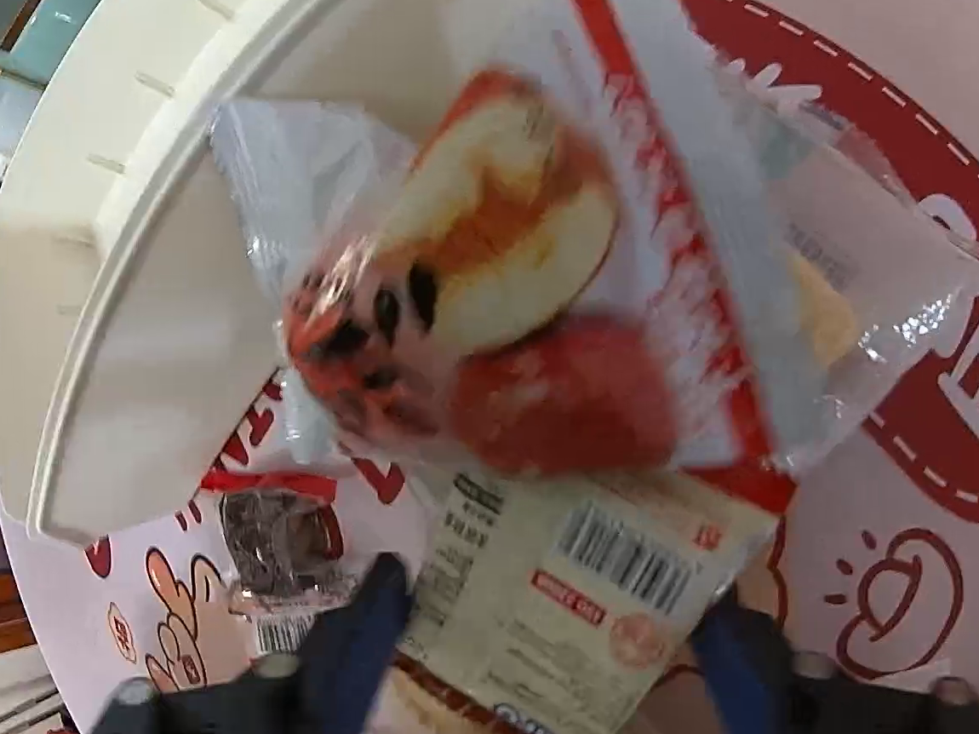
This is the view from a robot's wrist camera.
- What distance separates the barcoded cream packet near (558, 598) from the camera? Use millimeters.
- about 99 millimeters
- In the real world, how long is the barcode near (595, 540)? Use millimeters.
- about 27 millimeters
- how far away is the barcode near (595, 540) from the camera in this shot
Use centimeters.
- about 9.8 centimeters
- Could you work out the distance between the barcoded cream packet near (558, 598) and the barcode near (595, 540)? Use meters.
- about 0.014 meters
